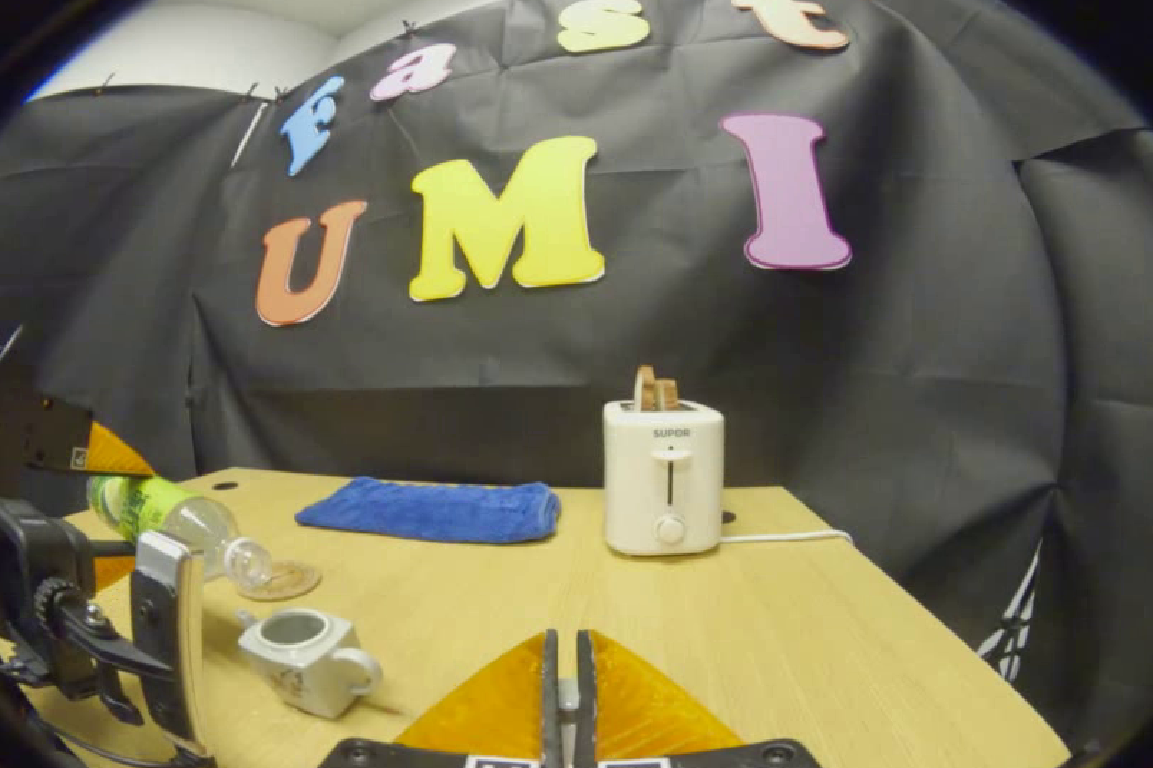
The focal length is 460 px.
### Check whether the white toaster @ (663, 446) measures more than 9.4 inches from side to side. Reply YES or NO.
NO

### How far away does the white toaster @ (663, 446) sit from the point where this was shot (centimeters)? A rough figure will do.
44

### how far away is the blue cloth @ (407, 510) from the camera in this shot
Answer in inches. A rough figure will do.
23

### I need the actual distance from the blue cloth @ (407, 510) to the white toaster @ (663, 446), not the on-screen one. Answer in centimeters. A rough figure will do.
35

